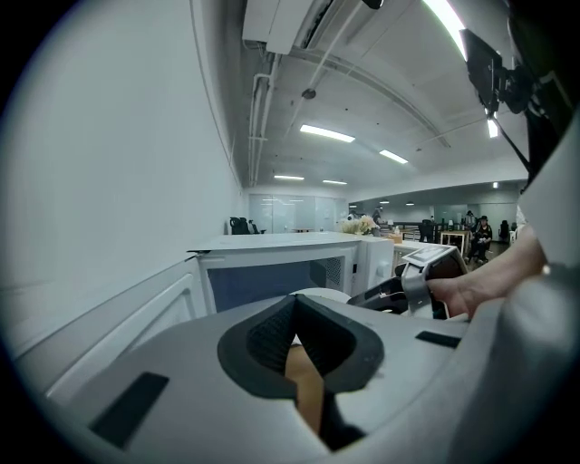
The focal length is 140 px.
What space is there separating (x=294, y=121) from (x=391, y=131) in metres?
2.625

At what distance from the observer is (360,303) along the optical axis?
0.180 meters

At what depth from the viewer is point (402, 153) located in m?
3.595

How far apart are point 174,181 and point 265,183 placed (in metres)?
4.956

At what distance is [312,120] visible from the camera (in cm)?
282.2

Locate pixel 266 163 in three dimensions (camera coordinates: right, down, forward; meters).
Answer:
(-1.015, -2.700, 5.162)

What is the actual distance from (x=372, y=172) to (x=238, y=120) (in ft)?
17.914

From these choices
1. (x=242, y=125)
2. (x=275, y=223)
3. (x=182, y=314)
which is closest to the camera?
(x=182, y=314)

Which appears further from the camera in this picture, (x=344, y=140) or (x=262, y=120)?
(x=344, y=140)

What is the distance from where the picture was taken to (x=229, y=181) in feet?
7.663

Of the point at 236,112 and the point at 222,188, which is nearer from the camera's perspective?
the point at 222,188

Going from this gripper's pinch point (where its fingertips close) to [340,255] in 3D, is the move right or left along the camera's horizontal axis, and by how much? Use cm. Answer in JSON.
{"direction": "right", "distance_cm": 9.7}

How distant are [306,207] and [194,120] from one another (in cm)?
493.6

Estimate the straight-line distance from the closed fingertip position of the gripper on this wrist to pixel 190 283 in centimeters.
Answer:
15.4

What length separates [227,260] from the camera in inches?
8.34

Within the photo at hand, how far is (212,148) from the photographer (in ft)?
3.826

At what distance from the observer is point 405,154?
141.50 inches

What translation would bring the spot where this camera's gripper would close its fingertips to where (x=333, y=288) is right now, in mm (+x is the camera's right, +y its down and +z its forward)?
(98, 97, 219)

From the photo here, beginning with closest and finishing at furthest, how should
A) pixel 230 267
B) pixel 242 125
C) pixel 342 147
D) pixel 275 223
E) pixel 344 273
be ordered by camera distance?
pixel 230 267
pixel 344 273
pixel 242 125
pixel 342 147
pixel 275 223

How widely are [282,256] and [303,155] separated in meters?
5.075

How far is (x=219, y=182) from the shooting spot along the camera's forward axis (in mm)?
1616

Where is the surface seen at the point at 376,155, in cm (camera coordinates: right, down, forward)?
(297.9, -264.7, 403.1)

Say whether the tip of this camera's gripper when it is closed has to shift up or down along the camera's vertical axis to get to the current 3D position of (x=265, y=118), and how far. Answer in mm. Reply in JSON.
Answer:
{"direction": "up", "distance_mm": 1821}

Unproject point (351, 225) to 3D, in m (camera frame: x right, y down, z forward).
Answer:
(0.237, -0.020, 0.522)

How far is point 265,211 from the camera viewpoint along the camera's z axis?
208.08 inches

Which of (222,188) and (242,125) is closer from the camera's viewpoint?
(222,188)

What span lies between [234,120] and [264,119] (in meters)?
0.786
